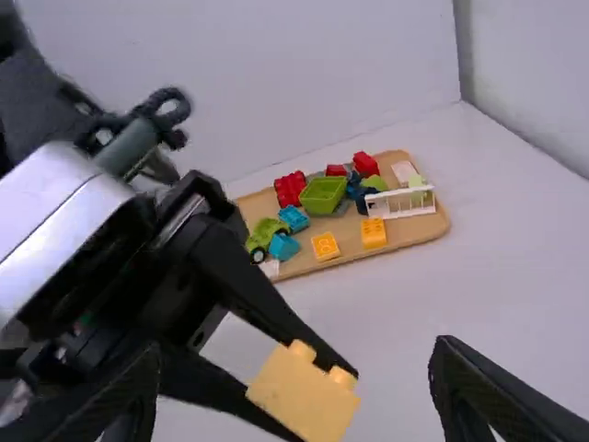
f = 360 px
Q: How far forward is the yellow block at (373,229), measured from the fingertips along where the gripper points? Answer in a sentence.
A: The approach-axis offset between the TCP and the yellow block at (373,229) is 38.2cm.
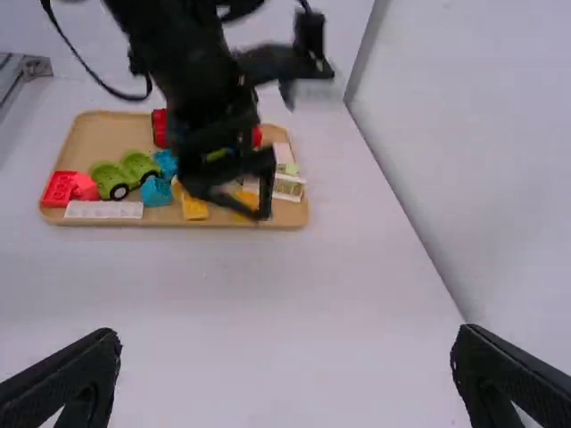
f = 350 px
Q: How far forward is the yellow block at (194,209), measured from the fingertips along where the gripper points? Answer in a sentence.
A: The approach-axis offset between the TCP and the yellow block at (194,209) is 37.8cm.
